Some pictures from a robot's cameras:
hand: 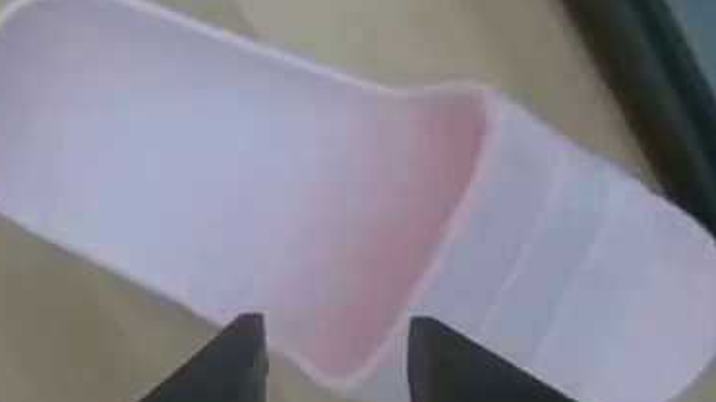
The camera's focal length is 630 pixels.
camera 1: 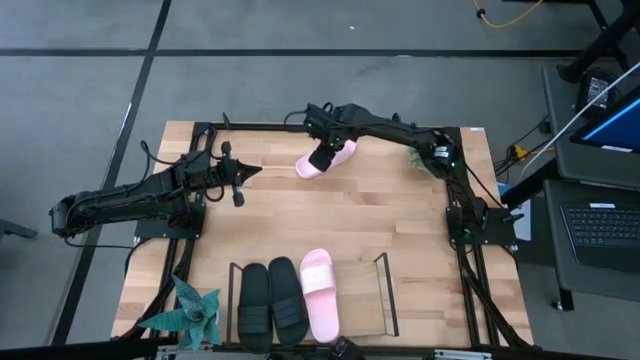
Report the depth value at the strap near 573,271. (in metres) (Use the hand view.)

About 0.181 meters.

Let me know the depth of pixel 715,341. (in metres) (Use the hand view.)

About 0.217 meters.

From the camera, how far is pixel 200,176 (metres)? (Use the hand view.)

About 0.196 meters.

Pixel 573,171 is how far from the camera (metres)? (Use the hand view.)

About 0.178 meters.

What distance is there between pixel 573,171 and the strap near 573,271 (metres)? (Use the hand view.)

About 0.028 meters.

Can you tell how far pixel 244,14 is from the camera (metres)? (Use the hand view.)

About 0.211 meters.

